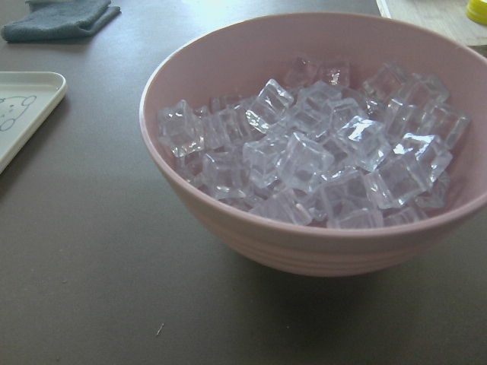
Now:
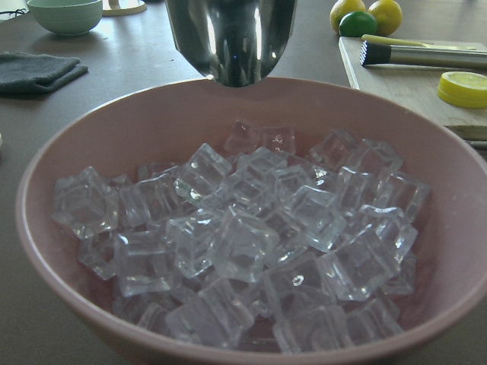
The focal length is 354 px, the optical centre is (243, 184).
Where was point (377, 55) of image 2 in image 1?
out of view
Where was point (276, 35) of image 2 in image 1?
out of view
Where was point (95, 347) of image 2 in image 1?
[192, 239]
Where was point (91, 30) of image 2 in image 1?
out of view
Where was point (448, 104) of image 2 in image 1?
[477, 24]
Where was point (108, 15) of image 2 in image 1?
out of view
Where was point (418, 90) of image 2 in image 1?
[447, 11]
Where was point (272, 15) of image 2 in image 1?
out of view
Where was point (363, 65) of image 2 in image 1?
out of view
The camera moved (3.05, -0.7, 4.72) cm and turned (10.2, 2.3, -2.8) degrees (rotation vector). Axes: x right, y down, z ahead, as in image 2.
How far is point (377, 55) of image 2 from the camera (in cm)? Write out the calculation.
Match in image 1: out of view, so can't triangulate
Estimated depth ~ 48.2 cm
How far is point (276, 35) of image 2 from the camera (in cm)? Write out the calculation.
Match in image 1: out of view, so can't triangulate
Estimated depth ~ 20.6 cm
